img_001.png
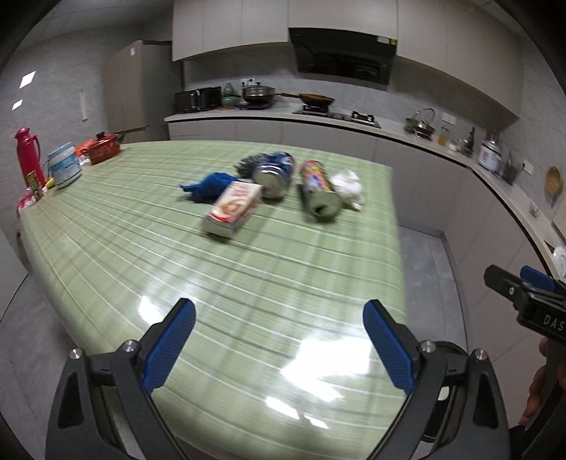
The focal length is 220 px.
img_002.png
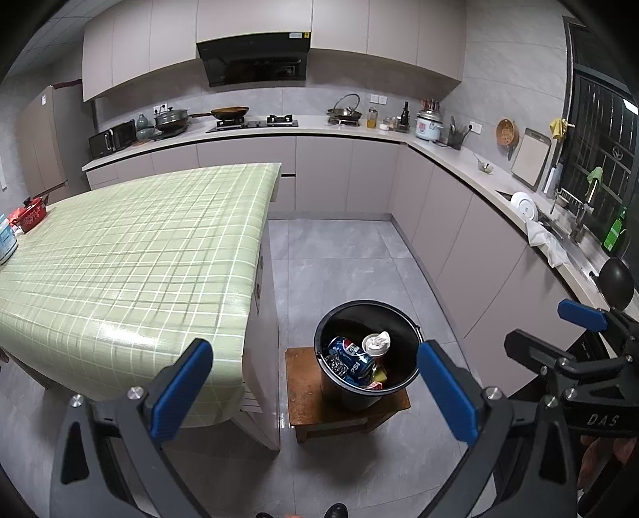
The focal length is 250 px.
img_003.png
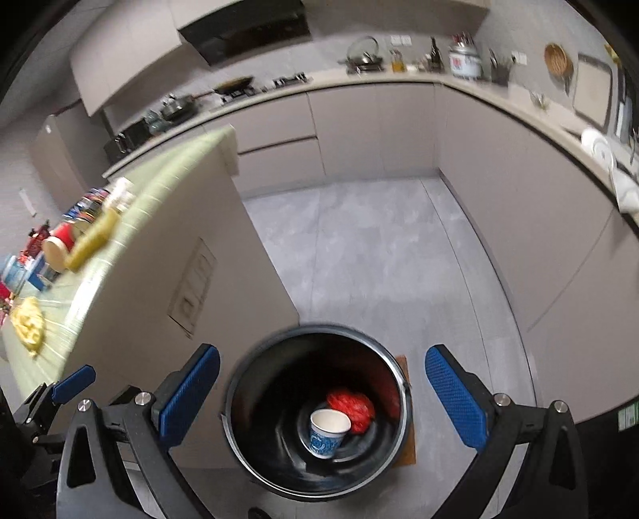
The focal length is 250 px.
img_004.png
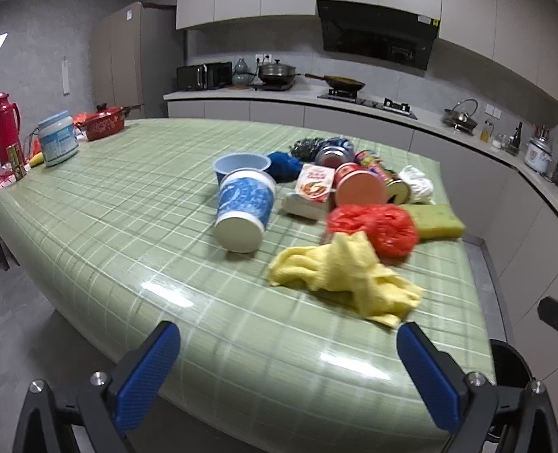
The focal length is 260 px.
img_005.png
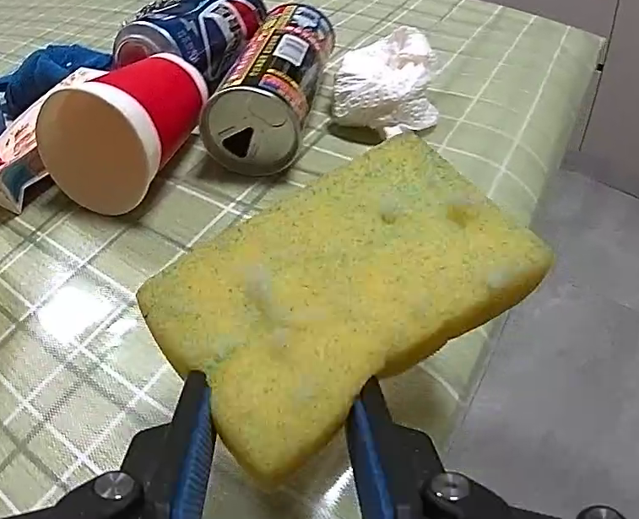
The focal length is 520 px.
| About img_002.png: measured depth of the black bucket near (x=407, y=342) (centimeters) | 53 |
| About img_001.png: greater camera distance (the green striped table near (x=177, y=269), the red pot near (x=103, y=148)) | red pot |
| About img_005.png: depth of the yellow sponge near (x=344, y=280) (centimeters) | 13 |
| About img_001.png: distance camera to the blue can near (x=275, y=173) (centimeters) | 34 |
